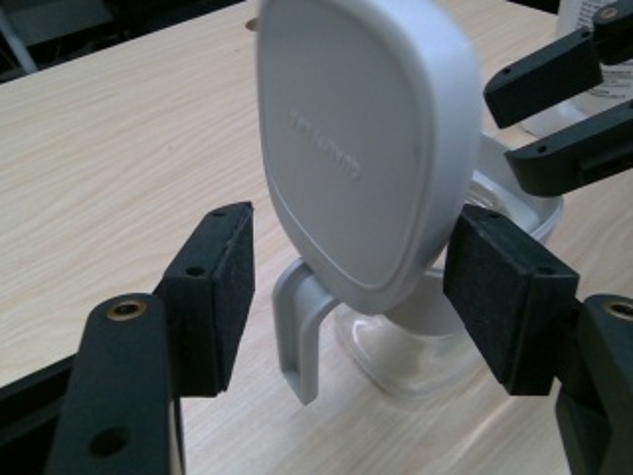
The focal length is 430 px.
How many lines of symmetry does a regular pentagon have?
A regular pentagon has five lines of symmetry.

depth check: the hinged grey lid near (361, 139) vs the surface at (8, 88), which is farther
The more distant is the surface at (8, 88).

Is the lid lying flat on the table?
No, it's raised upright.

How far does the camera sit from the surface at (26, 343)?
Close to 0.243 metres.

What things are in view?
A clear container with a raised grey lid and handle, black gripper fingers, and part of a white bottle on a light wooden table.

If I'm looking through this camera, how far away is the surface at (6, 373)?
It's about 0.232 metres away.

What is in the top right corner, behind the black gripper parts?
A white bottle with printed text

